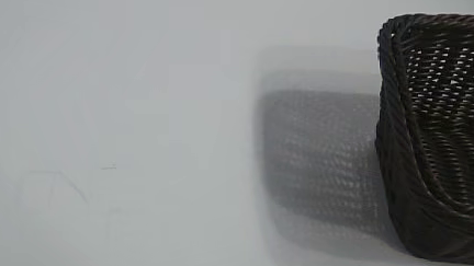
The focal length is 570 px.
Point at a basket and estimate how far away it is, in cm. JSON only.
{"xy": [448, 129], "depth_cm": 49.4}
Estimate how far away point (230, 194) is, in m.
0.450
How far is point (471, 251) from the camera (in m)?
0.388
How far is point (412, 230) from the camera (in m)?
0.401
